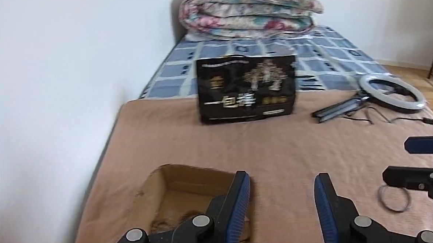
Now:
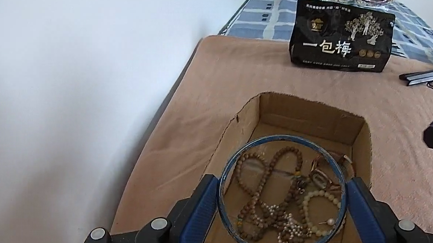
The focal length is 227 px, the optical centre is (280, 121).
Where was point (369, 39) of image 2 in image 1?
[271, 86]
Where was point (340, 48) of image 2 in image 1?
[243, 101]
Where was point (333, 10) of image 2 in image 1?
[231, 64]
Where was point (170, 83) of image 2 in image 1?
[97, 155]
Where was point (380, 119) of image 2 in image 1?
[285, 167]
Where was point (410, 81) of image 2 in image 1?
[322, 117]
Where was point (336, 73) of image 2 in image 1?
[242, 125]
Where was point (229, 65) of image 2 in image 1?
[146, 131]
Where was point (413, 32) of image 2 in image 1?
[336, 58]
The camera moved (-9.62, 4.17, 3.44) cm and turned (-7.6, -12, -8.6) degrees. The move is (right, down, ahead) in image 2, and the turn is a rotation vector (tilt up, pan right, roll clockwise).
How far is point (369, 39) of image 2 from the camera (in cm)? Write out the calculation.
Match in image 1: (271, 86)
Lens distortion: too large to triangulate
Depth: about 46.5 cm
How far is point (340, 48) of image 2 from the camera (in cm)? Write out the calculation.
Match in image 1: (243, 101)
Lens distortion: too large to triangulate
Depth: about 46.9 cm
